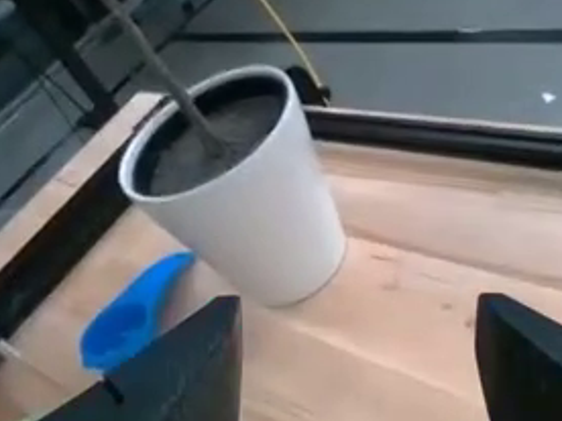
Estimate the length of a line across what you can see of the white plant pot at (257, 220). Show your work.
Real size ≈ 10.9 cm
Opposite edges: (192, 247), (308, 130)
Apparent size = √((308 − 192)² + (247 − 130)²) = 165 px
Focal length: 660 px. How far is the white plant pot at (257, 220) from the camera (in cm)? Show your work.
Distance from the camera = focal length × real size ÷ apparent size = 660 × 10.9 ÷ 165 = 43.6 cm
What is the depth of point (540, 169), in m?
0.482
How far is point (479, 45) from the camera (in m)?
2.296
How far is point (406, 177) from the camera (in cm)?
54.1
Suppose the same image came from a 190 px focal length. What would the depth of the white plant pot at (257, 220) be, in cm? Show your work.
Distance from the camera = focal length × real size ÷ apparent size = 190 × 10.9 ÷ 165 = 12.6 cm
